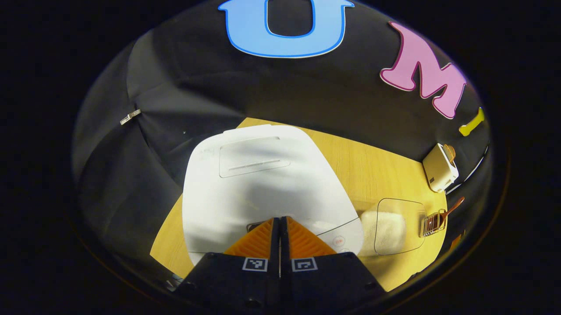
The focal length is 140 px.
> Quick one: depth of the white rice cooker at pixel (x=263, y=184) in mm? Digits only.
199
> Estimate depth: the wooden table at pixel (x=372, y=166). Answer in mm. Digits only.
467
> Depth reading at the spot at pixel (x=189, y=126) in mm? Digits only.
525
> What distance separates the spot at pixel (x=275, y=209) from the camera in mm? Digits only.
173
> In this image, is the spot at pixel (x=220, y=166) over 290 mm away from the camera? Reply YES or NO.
NO.
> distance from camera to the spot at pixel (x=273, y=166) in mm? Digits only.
221
